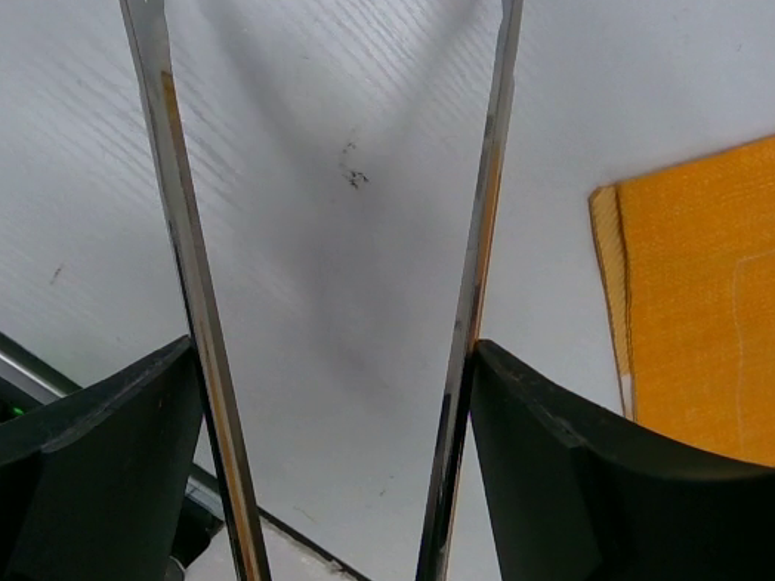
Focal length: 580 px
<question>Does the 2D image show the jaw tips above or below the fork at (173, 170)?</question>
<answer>In the 2D image, the jaw tips are below the fork at (173, 170).</answer>
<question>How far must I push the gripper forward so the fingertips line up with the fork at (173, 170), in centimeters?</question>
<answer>Looking down the gripper's axis, the fingertips are behind the fork at (173, 170) by 7.9 centimeters.</answer>
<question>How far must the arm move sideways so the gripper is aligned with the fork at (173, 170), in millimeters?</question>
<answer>Measured left/right from the fingertips, the fork at (173, 170) sits 61 millimeters left.</answer>
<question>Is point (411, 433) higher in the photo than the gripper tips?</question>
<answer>No.</answer>
